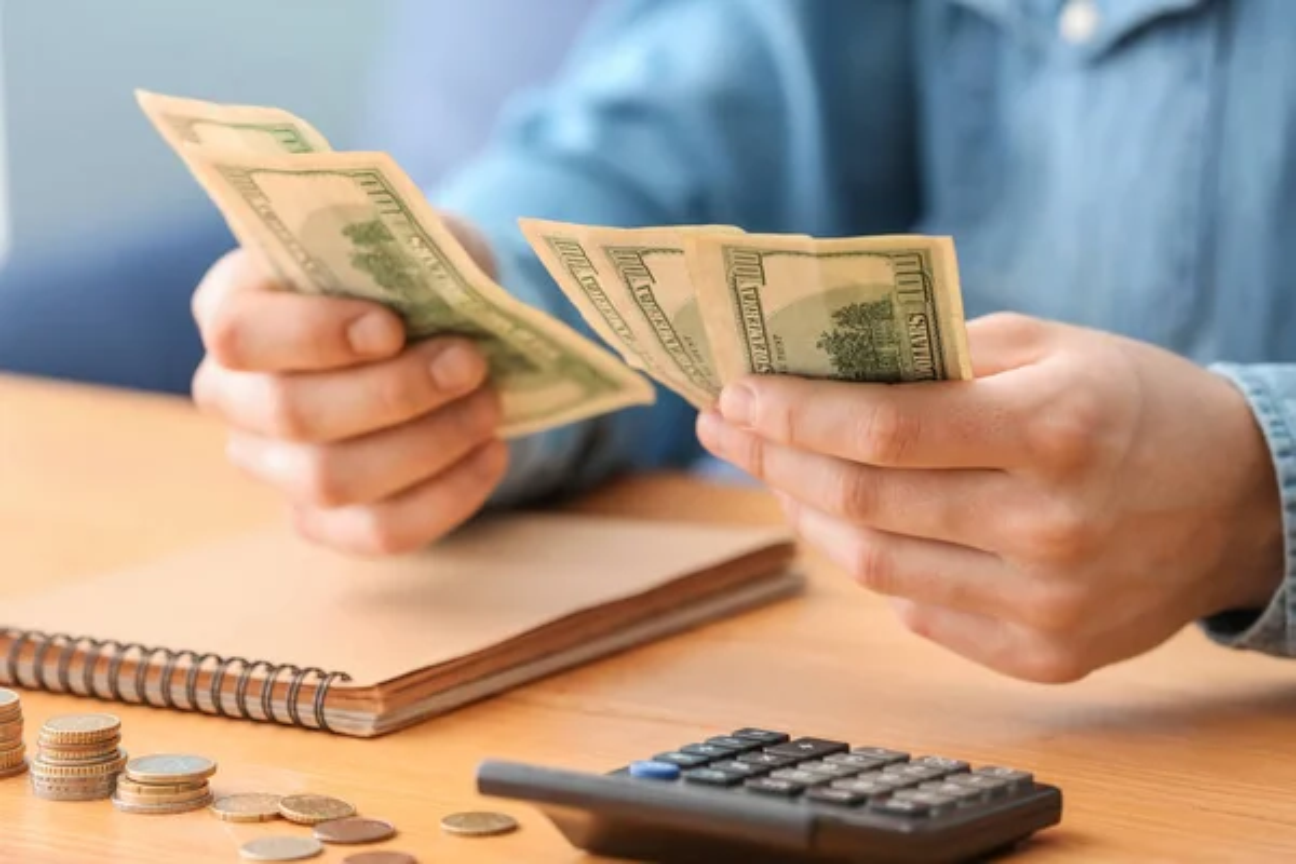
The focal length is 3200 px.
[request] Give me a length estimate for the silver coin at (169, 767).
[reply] 2.1 cm
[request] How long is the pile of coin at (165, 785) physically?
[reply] 2.5 cm
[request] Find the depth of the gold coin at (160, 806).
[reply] 76.1 cm
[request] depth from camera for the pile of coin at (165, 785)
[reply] 76.5 cm
